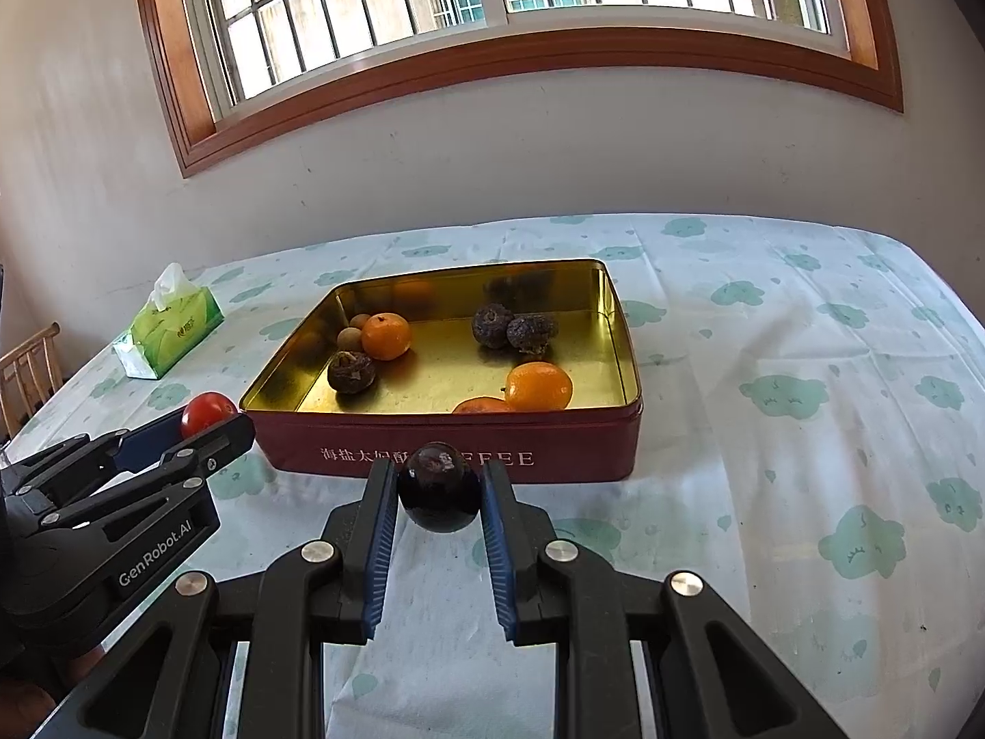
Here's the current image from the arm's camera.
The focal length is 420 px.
What does the dark round fruit at (437, 485) measure across? No need to be exact.

about 22 mm

Which is farther away in this picture, the dark round fruit at (437, 485) or the dark wrinkled fruit at (491, 321)?

the dark wrinkled fruit

Which has the larger distance to the camera, the tomato or the green tissue pack?

the green tissue pack

